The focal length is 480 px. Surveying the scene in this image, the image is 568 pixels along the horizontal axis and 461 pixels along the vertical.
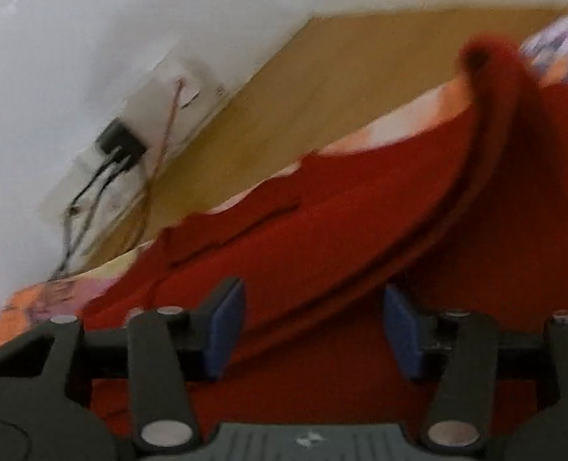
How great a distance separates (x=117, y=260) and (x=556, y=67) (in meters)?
0.404

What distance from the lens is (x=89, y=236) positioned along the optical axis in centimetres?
56.3

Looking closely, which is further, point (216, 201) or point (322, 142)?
point (216, 201)

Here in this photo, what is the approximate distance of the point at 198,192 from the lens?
0.484 meters

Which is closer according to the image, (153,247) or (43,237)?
(153,247)

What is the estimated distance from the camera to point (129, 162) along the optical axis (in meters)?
0.491

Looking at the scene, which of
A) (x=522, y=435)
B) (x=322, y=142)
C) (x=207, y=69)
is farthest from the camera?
(x=207, y=69)

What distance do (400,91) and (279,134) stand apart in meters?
0.131

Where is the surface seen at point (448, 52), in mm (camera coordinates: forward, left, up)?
(350, -129, 138)

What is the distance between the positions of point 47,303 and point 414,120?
0.414 meters

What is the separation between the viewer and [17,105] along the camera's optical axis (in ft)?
1.590

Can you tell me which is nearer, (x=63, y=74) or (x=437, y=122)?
(x=437, y=122)

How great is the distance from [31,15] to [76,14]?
2.15 inches

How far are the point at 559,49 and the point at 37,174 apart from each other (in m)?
0.536

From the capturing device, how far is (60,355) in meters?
0.078

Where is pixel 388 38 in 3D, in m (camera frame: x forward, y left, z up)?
(0.428, -0.097, 0.180)

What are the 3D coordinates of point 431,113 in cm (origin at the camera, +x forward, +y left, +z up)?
(29.5, -9.4, 7.4)

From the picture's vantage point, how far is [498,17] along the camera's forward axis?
333 mm

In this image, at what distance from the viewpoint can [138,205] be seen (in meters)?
0.573

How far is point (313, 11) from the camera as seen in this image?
22.94 inches

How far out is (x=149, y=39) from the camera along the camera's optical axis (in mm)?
529

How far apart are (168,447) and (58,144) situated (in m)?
0.541

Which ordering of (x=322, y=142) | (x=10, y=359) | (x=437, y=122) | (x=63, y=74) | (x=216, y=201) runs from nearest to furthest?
(x=10, y=359), (x=437, y=122), (x=322, y=142), (x=216, y=201), (x=63, y=74)
